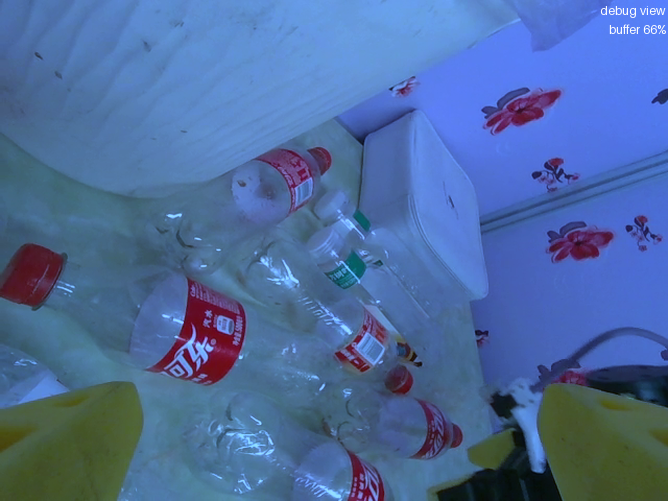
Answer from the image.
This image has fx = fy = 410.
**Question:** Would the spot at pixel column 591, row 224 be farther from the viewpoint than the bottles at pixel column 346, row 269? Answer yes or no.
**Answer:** Yes.

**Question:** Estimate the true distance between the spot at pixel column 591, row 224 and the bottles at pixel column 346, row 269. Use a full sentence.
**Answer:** The distance separating the spot at pixel column 591, row 224 and the bottles at pixel column 346, row 269 is roughly 63.0 cm.

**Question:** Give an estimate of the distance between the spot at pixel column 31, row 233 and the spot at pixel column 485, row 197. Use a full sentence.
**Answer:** Measured point to point, the spot at pixel column 31, row 233 and the spot at pixel column 485, row 197 are 79.2 cm apart.

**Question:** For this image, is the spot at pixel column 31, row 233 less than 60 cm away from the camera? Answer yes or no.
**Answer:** Yes.

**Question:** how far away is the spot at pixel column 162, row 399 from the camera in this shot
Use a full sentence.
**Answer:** The spot at pixel column 162, row 399 appears at a camera distance of 27.5 cm.

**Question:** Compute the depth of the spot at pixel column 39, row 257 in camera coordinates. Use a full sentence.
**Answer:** In this image, the depth of the spot at pixel column 39, row 257 is roughly 20.3 cm.

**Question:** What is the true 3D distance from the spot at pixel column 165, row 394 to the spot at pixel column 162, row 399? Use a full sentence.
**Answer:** A straight line from the spot at pixel column 165, row 394 to the spot at pixel column 162, row 399 would be 0.3 cm long.

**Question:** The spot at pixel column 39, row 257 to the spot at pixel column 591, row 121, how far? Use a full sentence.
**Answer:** The spot at pixel column 591, row 121 lies at a distance from the spot at pixel column 39, row 257 of about 77.7 cm.

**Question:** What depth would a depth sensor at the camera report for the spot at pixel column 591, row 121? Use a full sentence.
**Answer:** By my estimate, the spot at pixel column 591, row 121 is 67.5 cm from the camera.

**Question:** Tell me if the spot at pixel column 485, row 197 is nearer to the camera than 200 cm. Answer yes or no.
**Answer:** Yes.

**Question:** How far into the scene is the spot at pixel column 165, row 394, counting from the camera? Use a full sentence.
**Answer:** By my estimate, the spot at pixel column 165, row 394 is 27.7 cm from the camera.

